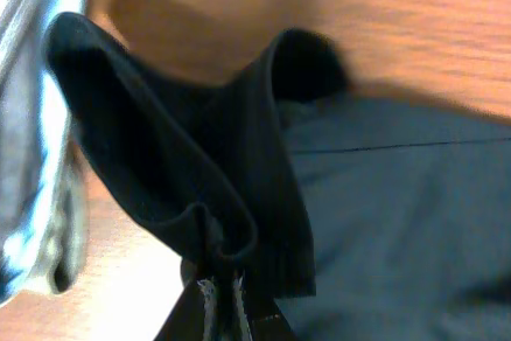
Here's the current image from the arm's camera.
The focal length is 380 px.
To grasp the black garment at column 449, row 196, the jaws have to slide right.
Along where the gripper points, the separation between its tips and the black garment at column 449, row 196 is ninety millimetres.
